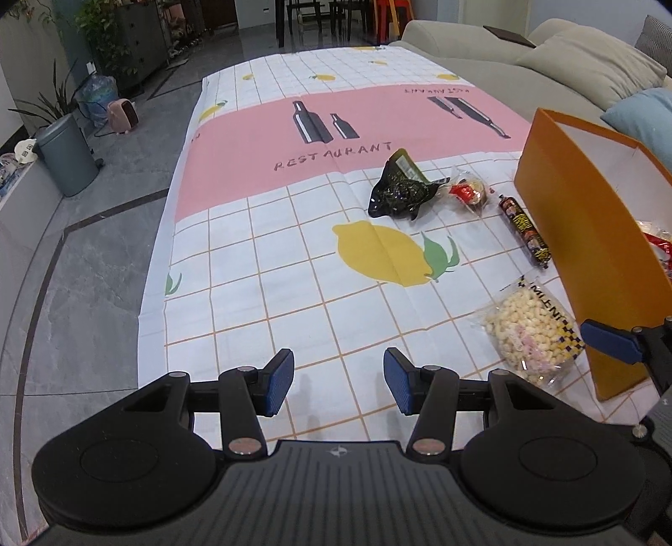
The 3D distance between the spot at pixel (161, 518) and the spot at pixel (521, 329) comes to 24.0 cm.
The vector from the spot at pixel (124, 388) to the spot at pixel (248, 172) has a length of 61.5 cm.
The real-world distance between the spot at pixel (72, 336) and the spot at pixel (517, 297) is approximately 106.4 cm.
